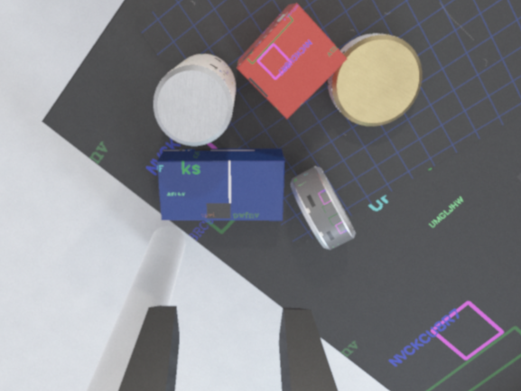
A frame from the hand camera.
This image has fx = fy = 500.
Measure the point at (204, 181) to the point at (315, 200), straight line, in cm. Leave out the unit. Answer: 11.4
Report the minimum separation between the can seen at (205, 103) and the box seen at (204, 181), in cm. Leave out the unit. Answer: 3.2
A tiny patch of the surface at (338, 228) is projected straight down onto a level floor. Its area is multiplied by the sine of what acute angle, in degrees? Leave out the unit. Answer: 76
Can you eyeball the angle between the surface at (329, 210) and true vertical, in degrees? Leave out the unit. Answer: 75
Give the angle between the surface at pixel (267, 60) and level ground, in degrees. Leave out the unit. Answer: 0
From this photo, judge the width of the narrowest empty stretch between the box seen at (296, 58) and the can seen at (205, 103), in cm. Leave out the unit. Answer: 1.2
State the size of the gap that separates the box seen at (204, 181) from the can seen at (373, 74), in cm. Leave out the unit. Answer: 7.0
